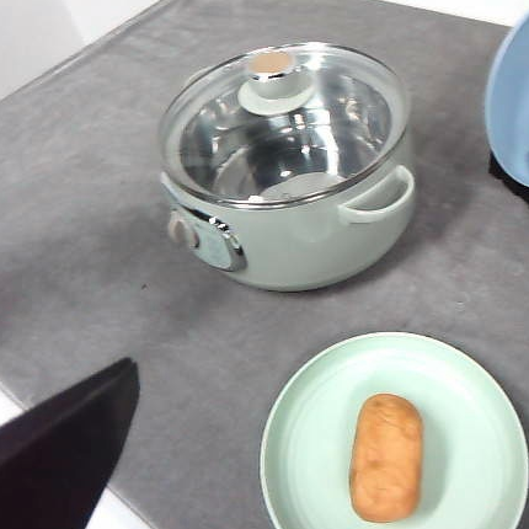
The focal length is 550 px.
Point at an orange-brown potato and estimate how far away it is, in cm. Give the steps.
Location: (389, 436)
Endpoints: (352, 455), (421, 461)
Span in pixels = sqrt((421 - 352)^2 + (461 - 455)^2) = 69 px
True span ≈ 4.9 cm
Distance from the camera = focal length * true span / span in pixels = 550 * 4.9 / 69 = 39.1 cm
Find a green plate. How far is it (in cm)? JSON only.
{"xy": [476, 463], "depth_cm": 42.6}
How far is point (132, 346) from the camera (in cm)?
54.1
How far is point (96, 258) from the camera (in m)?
0.623
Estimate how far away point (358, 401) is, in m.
0.469
